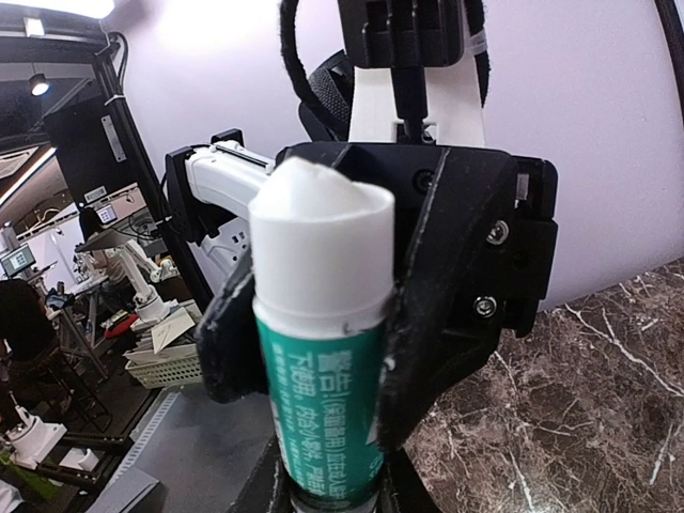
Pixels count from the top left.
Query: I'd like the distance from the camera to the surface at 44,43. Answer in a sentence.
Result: Seen from the camera, the surface at 44,43 lies at a depth of 36.8 centimetres.
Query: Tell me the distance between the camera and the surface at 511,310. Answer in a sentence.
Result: The surface at 511,310 appears at a camera distance of 12.0 centimetres.
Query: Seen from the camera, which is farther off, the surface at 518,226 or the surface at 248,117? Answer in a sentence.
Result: Of the pair the surface at 518,226 and the surface at 248,117, the one farther out is the surface at 248,117.
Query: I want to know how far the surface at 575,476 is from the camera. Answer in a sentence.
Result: Relative to the camera, the surface at 575,476 sits at a depth of 28.3 centimetres.
